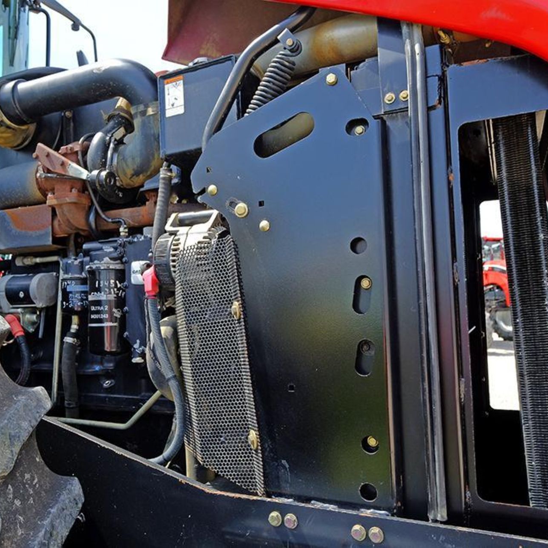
What's your best estimate of how long the black metal panel at (x=313, y=288) is? In meters, please. Just the number. 0.82
Does the rusty metal pipe at (x=330, y=44) measure less than 0.2 m from side to side? Write 1 for yes and 0 for no. 1
What's the straight distance from the coiled black cable at (x=275, y=78) over to the rusty metal pipe at (x=330, y=44)? In meters, please. Just the number. 0.15
